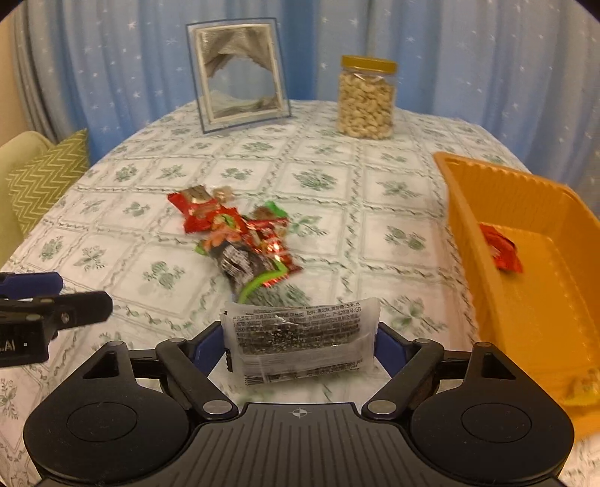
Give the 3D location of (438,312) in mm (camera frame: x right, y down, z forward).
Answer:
(103, 39, 187)

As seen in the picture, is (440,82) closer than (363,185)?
No

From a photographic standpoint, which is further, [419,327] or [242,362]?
[419,327]

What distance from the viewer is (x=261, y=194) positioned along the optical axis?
0.996 ft

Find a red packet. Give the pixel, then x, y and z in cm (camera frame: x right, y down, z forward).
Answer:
(501, 245), at (18.1, -1.2, 20.4)

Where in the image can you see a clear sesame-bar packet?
(300, 341)

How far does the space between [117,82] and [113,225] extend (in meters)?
0.876

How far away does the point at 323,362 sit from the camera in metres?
0.127

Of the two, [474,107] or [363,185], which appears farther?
[474,107]

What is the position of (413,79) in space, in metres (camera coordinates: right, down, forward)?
(0.311, -0.488, 0.605)

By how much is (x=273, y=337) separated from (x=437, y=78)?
76.7cm

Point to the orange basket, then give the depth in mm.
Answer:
[525,199], 233 mm

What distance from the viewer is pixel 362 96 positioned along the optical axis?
37.8 centimetres

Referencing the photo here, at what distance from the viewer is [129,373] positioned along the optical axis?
64 millimetres

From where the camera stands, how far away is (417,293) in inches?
7.91

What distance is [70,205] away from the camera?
0.321 meters

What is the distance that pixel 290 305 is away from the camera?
0.650 feet

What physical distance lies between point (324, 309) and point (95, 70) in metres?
1.204

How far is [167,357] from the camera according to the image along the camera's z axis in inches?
3.06

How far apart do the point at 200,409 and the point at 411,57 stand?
833 mm
